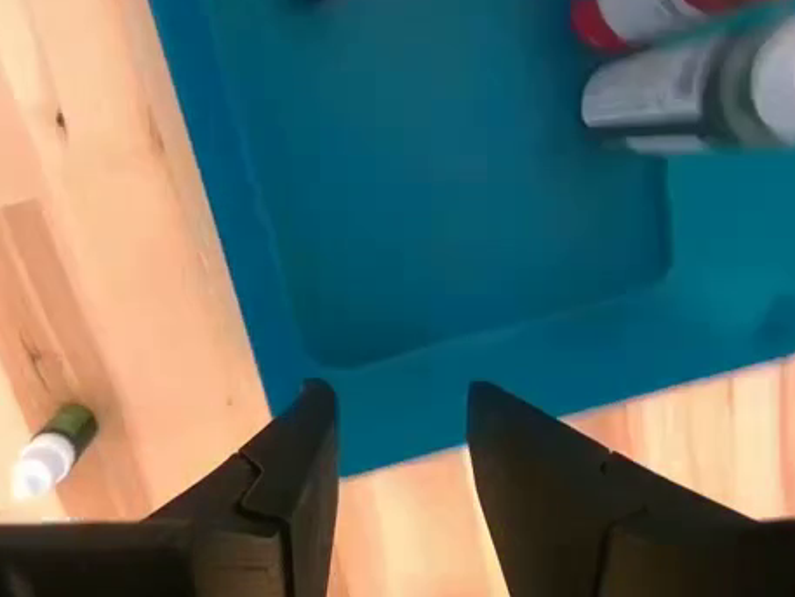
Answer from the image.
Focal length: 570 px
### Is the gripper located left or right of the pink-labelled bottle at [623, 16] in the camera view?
left

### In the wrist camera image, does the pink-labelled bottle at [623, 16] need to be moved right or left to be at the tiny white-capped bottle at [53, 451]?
left

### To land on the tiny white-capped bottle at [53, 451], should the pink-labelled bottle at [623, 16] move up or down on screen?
down

